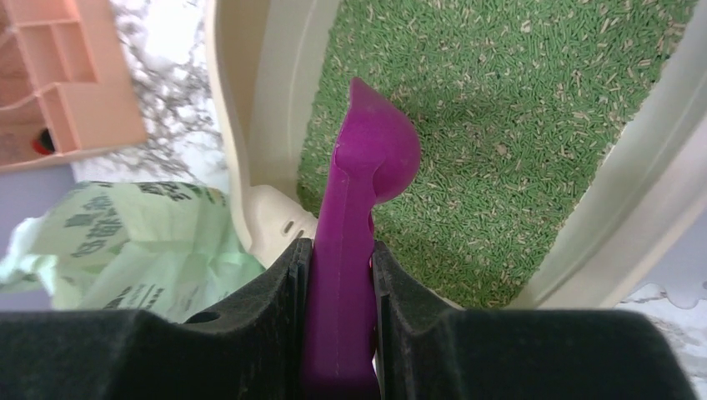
The photo places the scoop at (368, 167) at a depth of 0.177 metres.
In the real scene, the scoop at (368, 167) and the litter at (518, 124) are separated by 0.140 metres, point to point.
For the spot at (400, 142) versus the spot at (386, 27), the deeper object is the spot at (386, 27).
Looking through the camera, the spot at (318, 342) is about 0.098 metres away.
As far as I can tell, the litter at (518, 124) is 0.256 metres from the camera.
The spot at (368, 48) lies at roughly 0.293 metres from the camera.
The spot at (408, 242) has a depth from the camera of 0.322 metres.
